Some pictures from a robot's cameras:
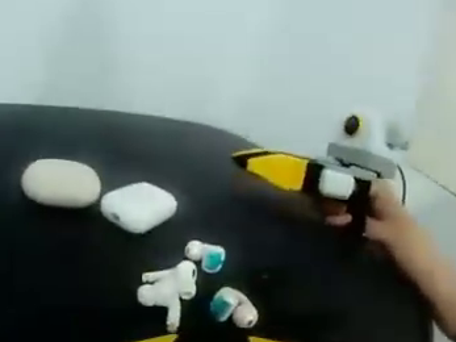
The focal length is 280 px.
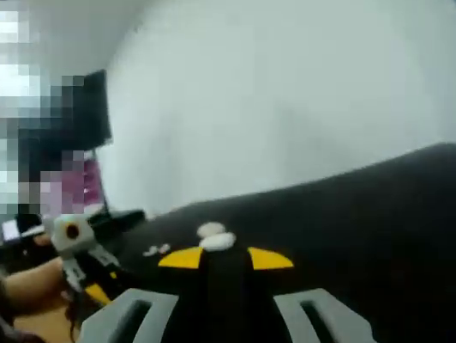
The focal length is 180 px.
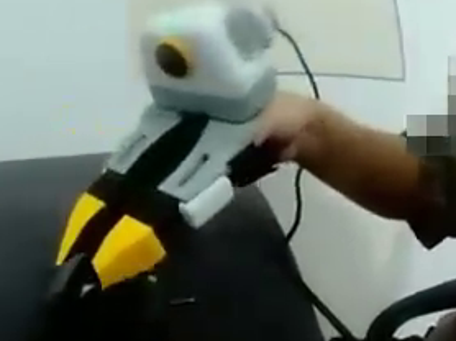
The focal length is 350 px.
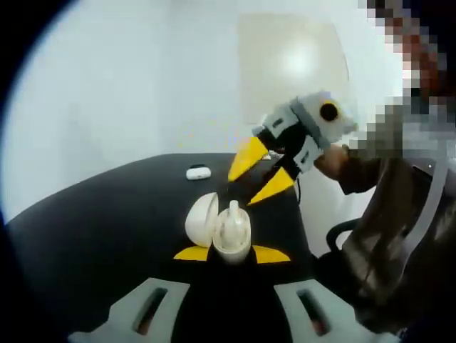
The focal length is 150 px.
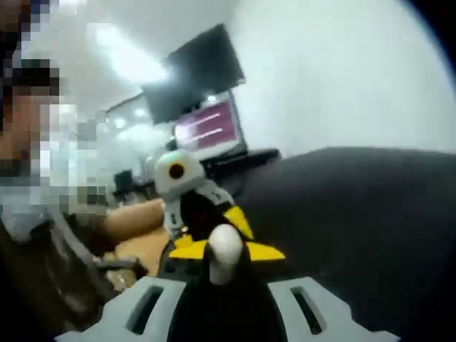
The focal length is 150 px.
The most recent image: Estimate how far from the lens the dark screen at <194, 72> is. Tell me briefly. Close to 63.3 centimetres.
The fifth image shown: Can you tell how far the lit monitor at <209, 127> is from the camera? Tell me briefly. The camera is 73.9 centimetres from the lit monitor at <209, 127>.
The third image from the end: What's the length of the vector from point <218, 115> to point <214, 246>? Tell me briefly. It comes to 9.3 centimetres.
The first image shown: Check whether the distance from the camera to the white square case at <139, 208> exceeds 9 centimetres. Yep
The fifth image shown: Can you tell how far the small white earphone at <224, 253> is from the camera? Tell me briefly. It's about 10.3 centimetres away.
